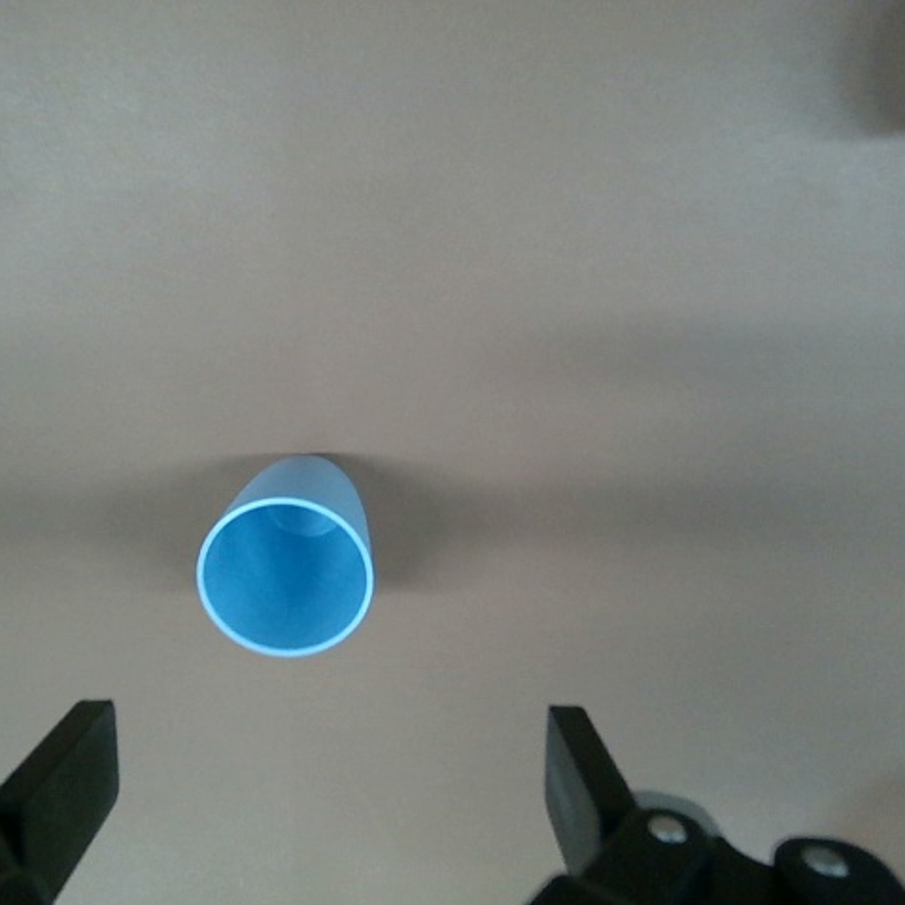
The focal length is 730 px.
With pixel columns counted from the left edge, is the centre column minus the brighter cup's column positive or negative?
[1] negative
[2] positive
[2] positive
To tow the brighter cup further from the centre of the photo, which side of it should the rope be tied to, right or left?
[1] right
[2] left
[2] left
